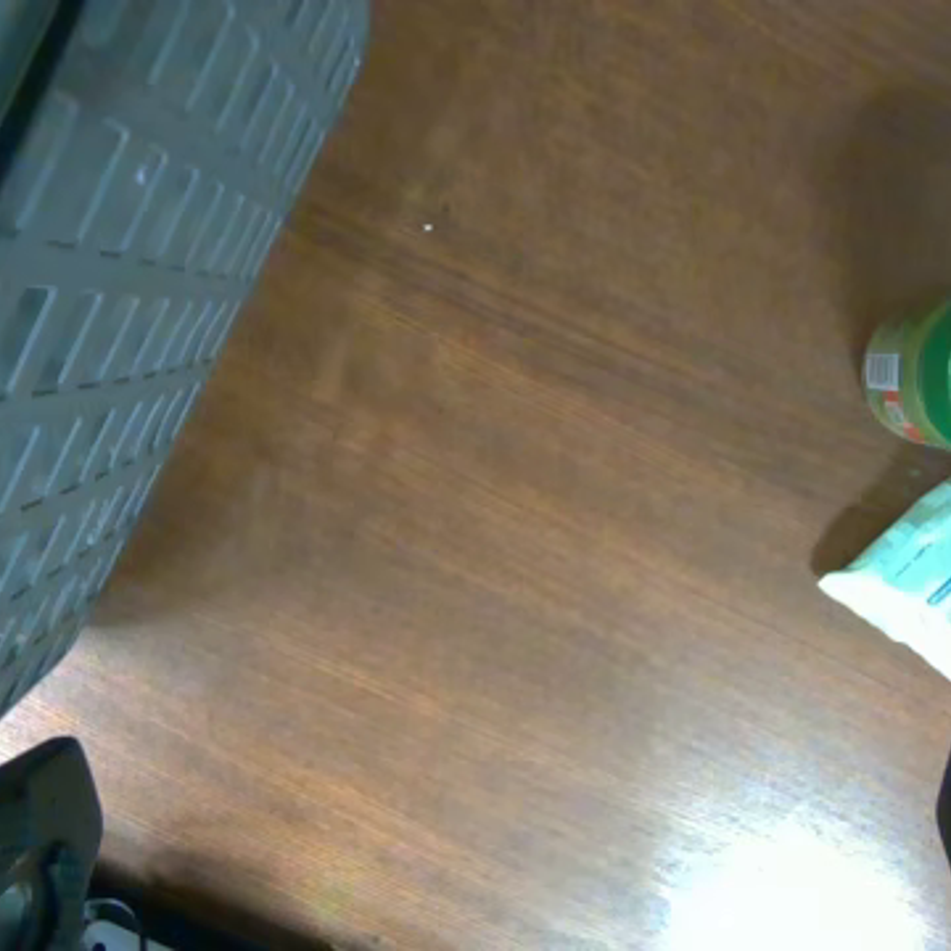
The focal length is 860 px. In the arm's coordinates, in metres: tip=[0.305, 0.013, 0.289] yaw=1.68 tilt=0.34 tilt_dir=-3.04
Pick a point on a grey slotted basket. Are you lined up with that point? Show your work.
Grey slotted basket: at (14, 339)
Going straight down, the gripper lands at: (523, 478)
Offset right in the picture ≈ -0.109 m
Offset up in the picture ≈ 0.052 m
Picture right, in the arm's axes = (cos(yaw), sin(yaw)) = (cos(1.68), sin(1.68)) = (-0.109, 0.994)
Picture up, in the arm's axes = (-sin(yaw), cos(yaw)) = (-0.994, -0.109)
Move = offset right × picture right + offset up × picture up = -0.109 × (-0.109, 0.994) + 0.052 × (-0.994, -0.109) = (-0.040, -0.114) m
New position = tip + move = (0.305, 0.013) + (-0.040, -0.114) = (0.265, -0.101) m
Distance to move = √((-0.040)² + (-0.114)²) = 0.121 m
Lined up (within 0.02 m)? 0.121 ≥ 0.02, so no
